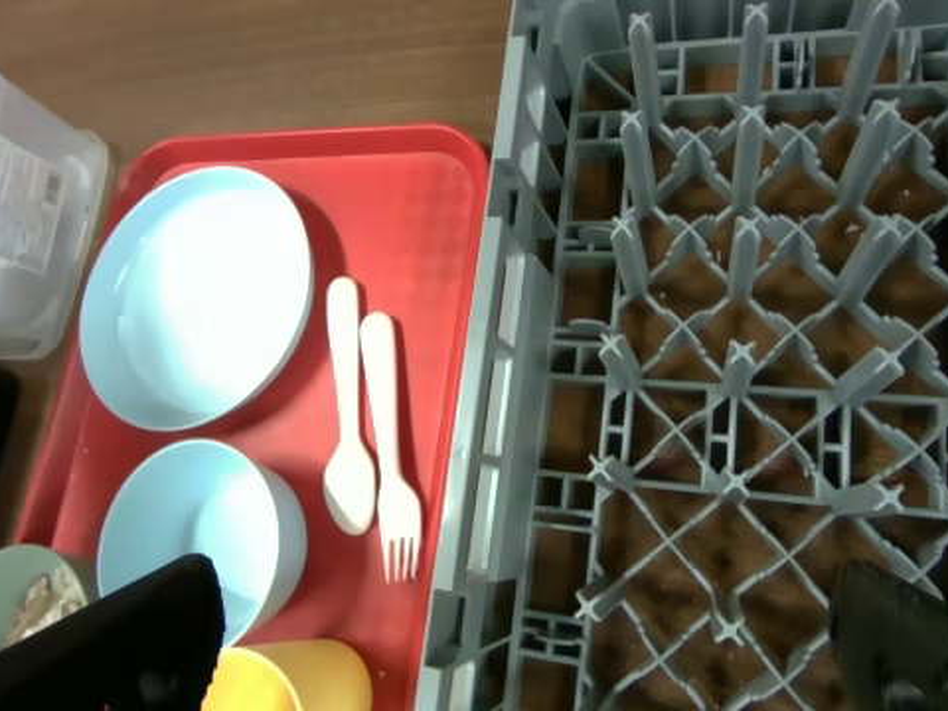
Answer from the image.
The approach depth from the fingertips to the light blue bowl at (204, 502) is about 243 mm.
From the hand's current position, the light blue bowl at (204, 502) is to the left.
